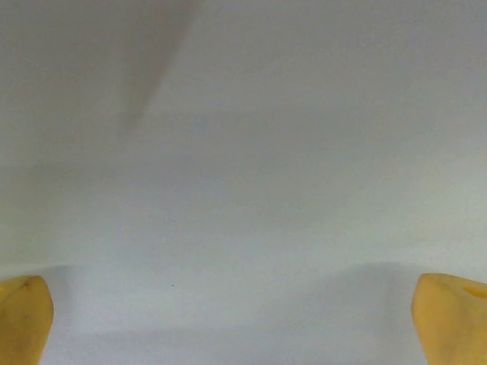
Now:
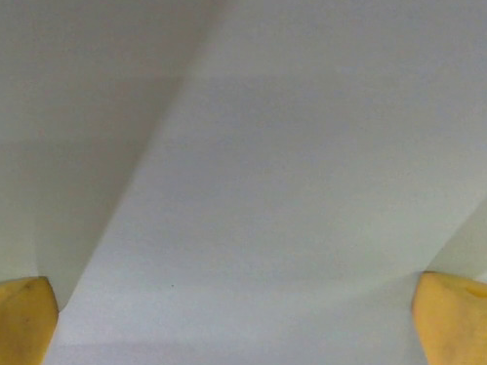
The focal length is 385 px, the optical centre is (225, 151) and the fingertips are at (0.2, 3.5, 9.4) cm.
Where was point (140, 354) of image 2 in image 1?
[132, 342]
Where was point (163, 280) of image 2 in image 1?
[156, 275]
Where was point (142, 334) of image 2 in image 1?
[133, 323]
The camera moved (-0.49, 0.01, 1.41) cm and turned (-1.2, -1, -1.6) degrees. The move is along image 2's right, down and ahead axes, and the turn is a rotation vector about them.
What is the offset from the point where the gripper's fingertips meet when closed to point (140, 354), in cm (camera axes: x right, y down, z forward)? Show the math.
In image 1: (132, 342)
Lens distortion: small
Without the rotation = (132, 342) rotated by (1.2, 1, 1.6) degrees = (135, 329)
Parallax in y = 329 - 354 = -25 px
Pixels from centre = 329 - 151 = 178 px
Depth = (focal length * move down - pixels from centre * move ahead) / parallax = (385 * 0.01 - 178 * 1.41) / (-25) = (3.85 - 250.98) / (-25) = -247.13 / (-25) = 9.9 cm
Right of the camera = (x - centre x) * depth / focal length = (140 - 225) * 9.9 / 385 = -2.2 cm
Down from the camera = (y - centre y) * depth / focal length = (354 - 151) * 9.9 / 385 = 5.2 cm
Offset = (right, down, depth) - fingertips = (-2.2, 5.2, 9.9) - (0.2, 3.5, 9.4) = (-2.4, 1.7, 0.5) cm
Would closing now pinch that exact spot? maybe
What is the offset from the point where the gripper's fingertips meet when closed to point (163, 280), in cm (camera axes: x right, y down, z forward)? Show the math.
In image 1: (156, 275)
Lens distortion: small
Without the rotation = (156, 275) rotated by (1.2, 1, 1.6) degrees = (160, 264)
Parallax in y = 264 - 280 = -16 px
Pixels from centre = 264 - 151 = 113 px
Depth = (focal length * move down - pixels from centre * move ahead) / parallax = (385 * 0.01 - 113 * 1.41) / (-16) = (3.85 - 159.33) / (-16) = -155.48 / (-16) = 9.7 cm
Right of the camera = (x - centre x) * depth / focal length = (163 - 225) * 9.7 / 385 = -1.6 cm
Down from the camera = (y - centre y) * depth / focal length = (280 - 151) * 9.7 / 385 = 3.3 cm
Offset = (right, down, depth) - fingertips = (-1.6, 3.3, 9.7) - (0.2, 3.5, 9.4) = (-1.8, -0.2, 0.3) cm
Would closing now pinch that exact spot? yes
